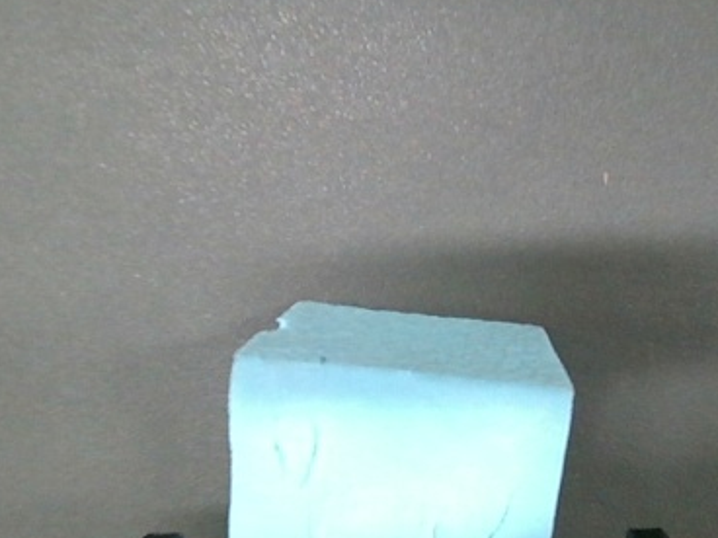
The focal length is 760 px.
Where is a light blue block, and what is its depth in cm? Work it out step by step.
Pixel: (400, 441)
Endpoints: (231, 493), (551, 527)
Apparent size = √((551 - 231)² + (527 - 493)²) = 322 px
True size ≈ 5.3 cm
Depth = focal length × true size / apparent size = 760 × 5.3 / 322 = 12.5 cm
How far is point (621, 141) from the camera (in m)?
0.173
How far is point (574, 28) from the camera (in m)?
0.170
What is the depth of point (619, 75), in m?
0.171
